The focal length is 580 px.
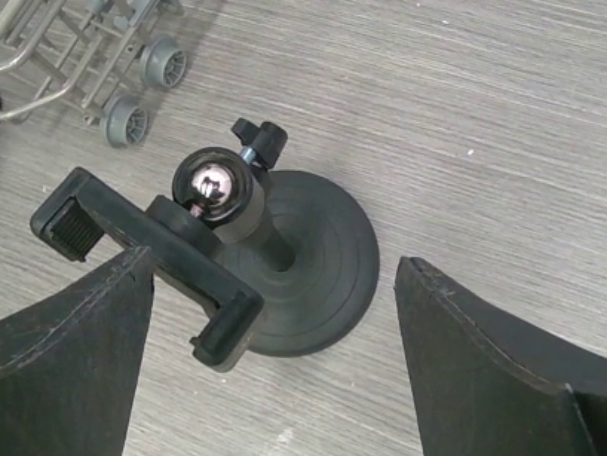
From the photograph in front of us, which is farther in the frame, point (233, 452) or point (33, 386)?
point (233, 452)

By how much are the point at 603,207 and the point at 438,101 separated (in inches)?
4.54

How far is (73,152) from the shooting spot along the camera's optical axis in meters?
0.387

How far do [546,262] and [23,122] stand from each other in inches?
13.90

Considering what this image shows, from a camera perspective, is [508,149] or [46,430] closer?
[46,430]

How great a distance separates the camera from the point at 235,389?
1.135 ft

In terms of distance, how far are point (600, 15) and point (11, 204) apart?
0.406 meters

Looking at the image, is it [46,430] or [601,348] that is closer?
[46,430]

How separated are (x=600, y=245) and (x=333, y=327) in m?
0.162

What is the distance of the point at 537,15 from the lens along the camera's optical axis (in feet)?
1.224

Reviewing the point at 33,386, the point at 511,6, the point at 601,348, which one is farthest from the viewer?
the point at 511,6

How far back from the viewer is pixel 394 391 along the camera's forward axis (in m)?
0.337

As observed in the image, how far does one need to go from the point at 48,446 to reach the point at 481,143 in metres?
0.322

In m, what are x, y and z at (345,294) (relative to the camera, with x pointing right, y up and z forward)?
(0.024, -0.038, 0.339)

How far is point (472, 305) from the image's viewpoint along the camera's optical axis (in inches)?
4.24

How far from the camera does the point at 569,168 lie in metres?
0.352

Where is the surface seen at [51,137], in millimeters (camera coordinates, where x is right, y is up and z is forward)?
(-174, 62, 391)

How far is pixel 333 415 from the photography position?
338 millimetres

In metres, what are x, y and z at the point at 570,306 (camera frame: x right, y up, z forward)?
(0.152, -0.044, 0.336)

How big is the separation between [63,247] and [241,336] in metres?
0.062

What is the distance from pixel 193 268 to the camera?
0.550 feet

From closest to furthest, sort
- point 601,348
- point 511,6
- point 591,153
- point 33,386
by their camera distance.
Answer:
point 33,386 → point 601,348 → point 591,153 → point 511,6

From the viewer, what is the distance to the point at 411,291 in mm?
135
